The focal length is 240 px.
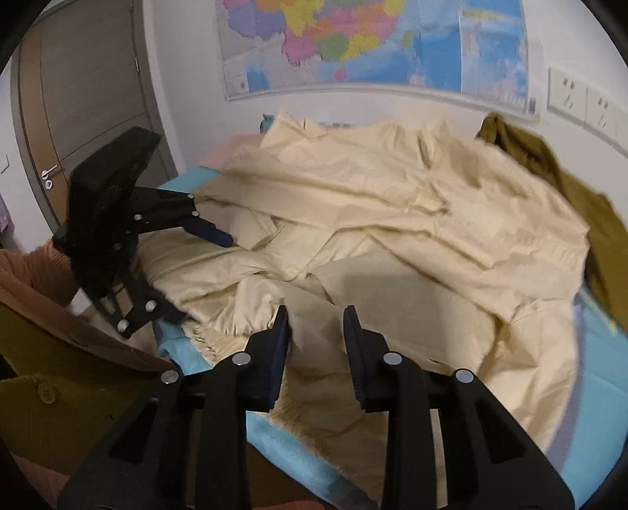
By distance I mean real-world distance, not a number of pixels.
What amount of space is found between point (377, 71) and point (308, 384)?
550 millimetres

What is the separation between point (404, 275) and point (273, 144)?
29.9cm

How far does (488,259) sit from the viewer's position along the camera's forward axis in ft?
0.567

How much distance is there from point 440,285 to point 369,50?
0.495 metres

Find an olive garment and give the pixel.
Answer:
[550, 172]

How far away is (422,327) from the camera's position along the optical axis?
0.143 meters

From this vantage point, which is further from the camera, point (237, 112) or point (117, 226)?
point (237, 112)

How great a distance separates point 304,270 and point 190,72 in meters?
1.118

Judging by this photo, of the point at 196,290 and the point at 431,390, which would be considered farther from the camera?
the point at 196,290

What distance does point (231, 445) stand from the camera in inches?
1.61

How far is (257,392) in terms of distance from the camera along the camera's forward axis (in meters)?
0.062

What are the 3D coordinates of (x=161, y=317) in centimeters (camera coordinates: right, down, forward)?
(-10.7, 4.5, 14.2)

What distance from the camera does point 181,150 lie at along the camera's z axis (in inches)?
47.68

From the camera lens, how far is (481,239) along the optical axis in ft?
0.632

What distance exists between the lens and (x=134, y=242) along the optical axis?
16.1 cm

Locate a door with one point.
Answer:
[90, 98]

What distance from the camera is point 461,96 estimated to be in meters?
0.321

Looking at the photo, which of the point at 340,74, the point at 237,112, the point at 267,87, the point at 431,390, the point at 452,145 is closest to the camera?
the point at 431,390

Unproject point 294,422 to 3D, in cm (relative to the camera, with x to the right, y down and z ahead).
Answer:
(-1.2, 10.6, 12.7)

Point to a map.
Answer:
(353, 39)
